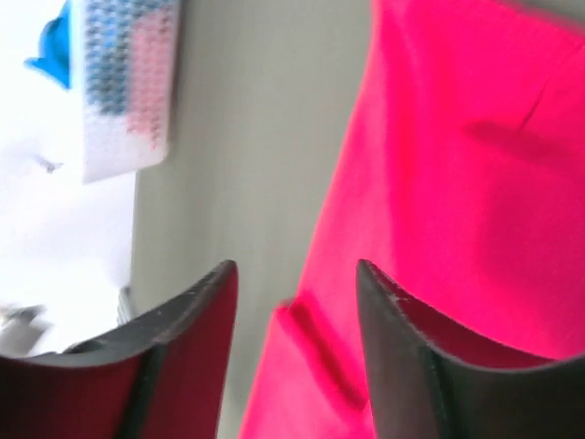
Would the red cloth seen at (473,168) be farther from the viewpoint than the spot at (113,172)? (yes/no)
No

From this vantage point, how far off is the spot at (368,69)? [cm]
It's about 21.3 centimetres away.

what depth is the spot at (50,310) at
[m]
Roughly 0.778 metres.

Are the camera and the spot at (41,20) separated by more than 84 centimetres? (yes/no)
No

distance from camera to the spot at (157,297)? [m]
Somewhere near 0.606 metres.

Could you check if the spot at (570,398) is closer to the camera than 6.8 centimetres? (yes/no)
Yes

